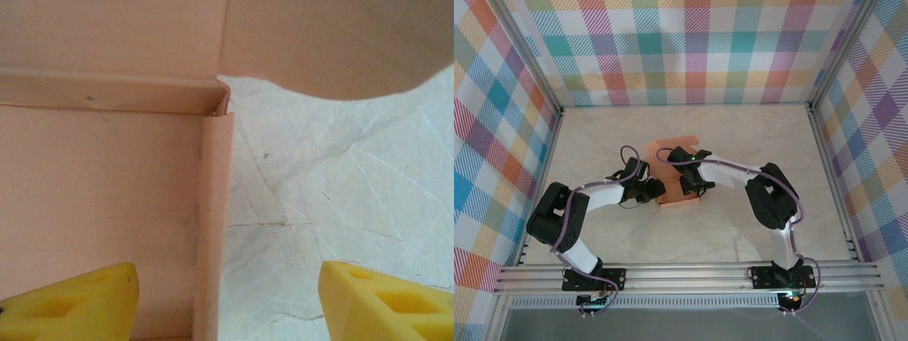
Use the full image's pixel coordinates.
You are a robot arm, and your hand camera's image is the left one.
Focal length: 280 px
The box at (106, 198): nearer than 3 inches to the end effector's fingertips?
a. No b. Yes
b
